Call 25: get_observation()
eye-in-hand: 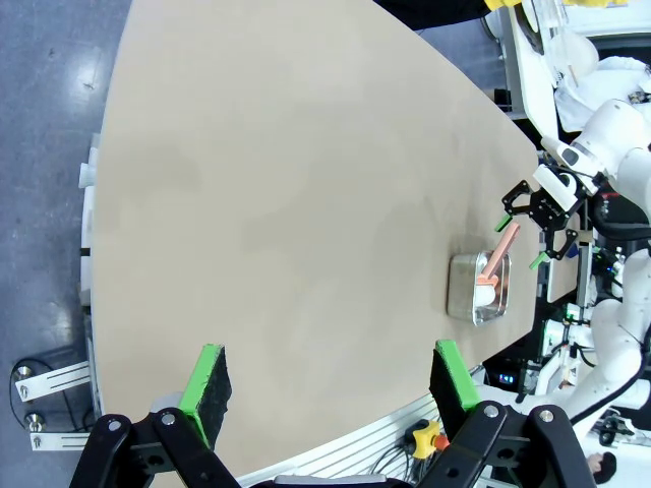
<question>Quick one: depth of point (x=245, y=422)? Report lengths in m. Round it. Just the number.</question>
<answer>0.33</answer>
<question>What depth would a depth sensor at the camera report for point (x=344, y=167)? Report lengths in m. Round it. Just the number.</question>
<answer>0.42</answer>
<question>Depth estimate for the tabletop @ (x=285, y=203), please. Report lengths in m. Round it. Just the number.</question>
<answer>0.36</answer>
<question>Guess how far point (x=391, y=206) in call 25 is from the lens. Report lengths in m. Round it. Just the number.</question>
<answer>0.48</answer>
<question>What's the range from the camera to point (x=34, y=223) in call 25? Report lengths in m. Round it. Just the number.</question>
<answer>0.80</answer>
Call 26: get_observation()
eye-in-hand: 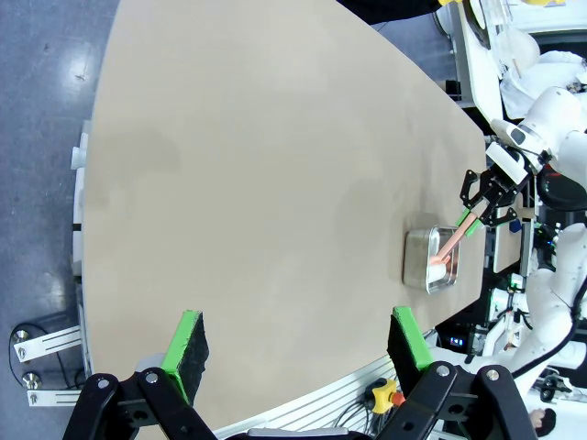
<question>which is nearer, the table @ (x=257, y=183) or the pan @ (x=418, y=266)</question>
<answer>table</answer>
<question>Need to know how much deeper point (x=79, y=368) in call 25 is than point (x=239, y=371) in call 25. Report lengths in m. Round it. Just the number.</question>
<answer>0.55</answer>
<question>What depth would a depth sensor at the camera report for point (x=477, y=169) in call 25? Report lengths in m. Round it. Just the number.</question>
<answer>0.68</answer>
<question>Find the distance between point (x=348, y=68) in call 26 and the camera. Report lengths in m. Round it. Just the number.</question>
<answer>0.47</answer>
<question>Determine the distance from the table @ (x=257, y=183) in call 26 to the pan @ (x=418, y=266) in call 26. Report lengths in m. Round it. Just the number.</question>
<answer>0.36</answer>
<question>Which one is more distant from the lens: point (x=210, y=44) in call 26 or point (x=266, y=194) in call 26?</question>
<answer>point (x=266, y=194) in call 26</answer>
